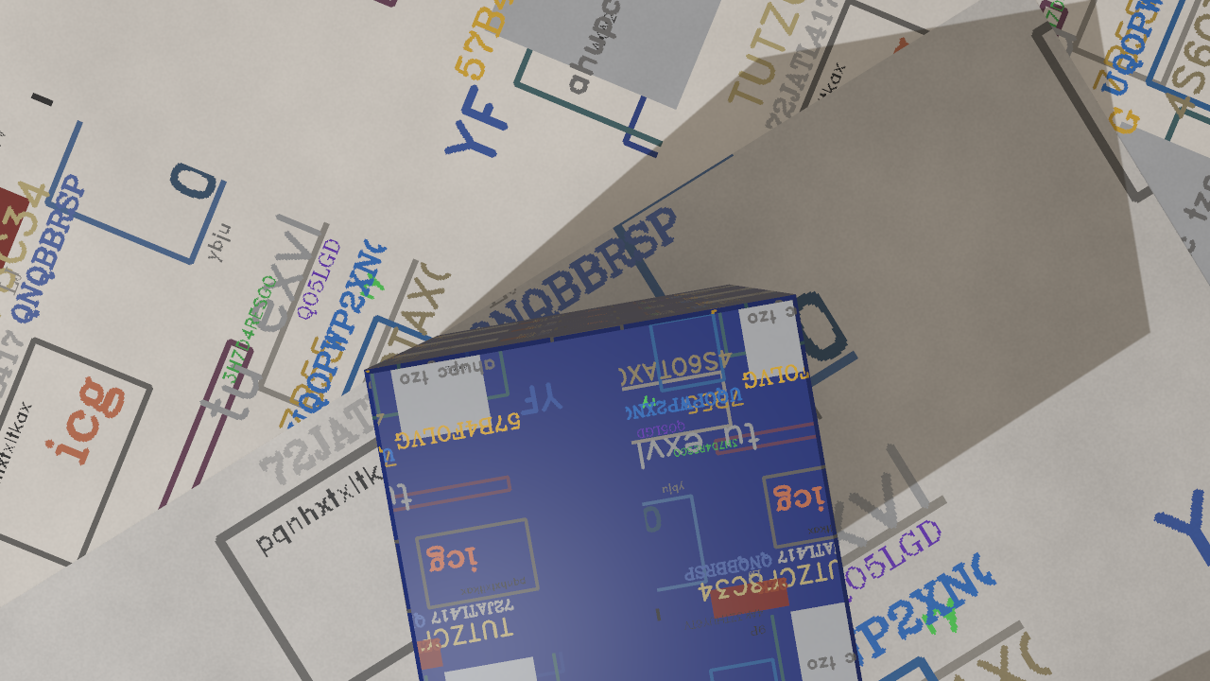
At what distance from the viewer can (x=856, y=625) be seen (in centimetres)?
57.5

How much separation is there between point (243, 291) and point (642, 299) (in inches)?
3.81

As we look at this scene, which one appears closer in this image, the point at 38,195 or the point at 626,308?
the point at 626,308

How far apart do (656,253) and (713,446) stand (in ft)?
0.625

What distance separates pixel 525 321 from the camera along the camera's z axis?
0.558 m

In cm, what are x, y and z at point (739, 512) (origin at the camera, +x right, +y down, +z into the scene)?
(2.2, 2.8, 38.5)

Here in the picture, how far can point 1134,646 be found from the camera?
1.888 feet

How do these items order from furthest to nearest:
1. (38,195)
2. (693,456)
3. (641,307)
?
(38,195) > (641,307) > (693,456)

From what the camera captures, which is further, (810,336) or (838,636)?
(810,336)

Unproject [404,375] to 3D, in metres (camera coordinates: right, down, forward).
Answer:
(-0.033, 0.006, 0.384)

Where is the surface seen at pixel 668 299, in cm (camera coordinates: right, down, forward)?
(1.4, -0.9, 52.0)

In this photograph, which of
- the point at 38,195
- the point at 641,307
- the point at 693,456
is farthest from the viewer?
the point at 38,195

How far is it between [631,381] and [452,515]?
37 millimetres

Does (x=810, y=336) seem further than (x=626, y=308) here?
Yes

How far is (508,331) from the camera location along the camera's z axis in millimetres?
480

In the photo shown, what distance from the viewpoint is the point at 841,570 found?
386 millimetres

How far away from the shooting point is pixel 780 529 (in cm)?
38.6

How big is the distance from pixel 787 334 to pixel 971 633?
0.212 metres

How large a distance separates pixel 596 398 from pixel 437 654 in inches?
1.94

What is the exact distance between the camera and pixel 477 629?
15.19 inches

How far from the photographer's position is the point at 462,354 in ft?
1.263

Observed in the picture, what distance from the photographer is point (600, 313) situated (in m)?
0.497

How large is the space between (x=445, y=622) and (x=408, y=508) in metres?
0.020
